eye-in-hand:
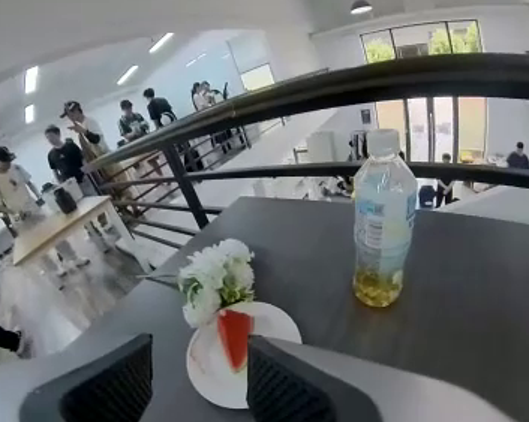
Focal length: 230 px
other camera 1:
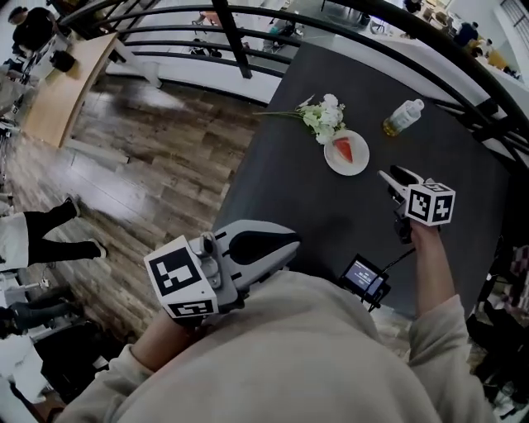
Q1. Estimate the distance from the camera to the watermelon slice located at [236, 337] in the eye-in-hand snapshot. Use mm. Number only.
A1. 256

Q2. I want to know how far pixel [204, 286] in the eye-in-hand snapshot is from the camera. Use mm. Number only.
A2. 304

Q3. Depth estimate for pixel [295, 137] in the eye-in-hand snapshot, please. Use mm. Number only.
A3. 4671

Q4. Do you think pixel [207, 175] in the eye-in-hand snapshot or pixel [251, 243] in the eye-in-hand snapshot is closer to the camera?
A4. pixel [251, 243] in the eye-in-hand snapshot

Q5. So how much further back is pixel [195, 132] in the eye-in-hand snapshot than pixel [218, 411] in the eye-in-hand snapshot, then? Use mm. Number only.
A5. 554

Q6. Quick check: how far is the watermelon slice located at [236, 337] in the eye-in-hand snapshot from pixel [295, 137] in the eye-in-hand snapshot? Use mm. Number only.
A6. 4766

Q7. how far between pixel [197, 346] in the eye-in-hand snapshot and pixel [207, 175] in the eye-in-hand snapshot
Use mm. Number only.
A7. 716

